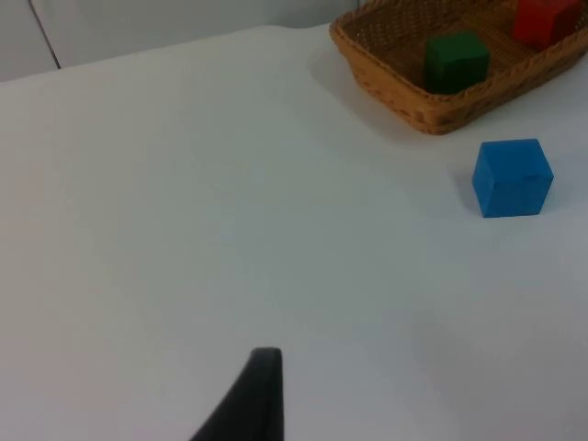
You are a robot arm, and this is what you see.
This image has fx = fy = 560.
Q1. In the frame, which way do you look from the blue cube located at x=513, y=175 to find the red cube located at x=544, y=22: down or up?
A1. up

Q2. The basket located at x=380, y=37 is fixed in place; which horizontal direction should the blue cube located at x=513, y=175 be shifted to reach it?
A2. left

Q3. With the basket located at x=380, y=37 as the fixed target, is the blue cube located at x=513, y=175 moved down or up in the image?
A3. up

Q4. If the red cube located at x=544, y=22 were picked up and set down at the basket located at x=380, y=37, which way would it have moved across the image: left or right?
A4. left

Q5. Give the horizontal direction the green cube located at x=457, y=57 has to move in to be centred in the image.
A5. left

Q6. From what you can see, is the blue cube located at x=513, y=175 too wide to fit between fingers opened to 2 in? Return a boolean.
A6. True

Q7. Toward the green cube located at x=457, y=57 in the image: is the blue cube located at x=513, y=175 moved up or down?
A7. up

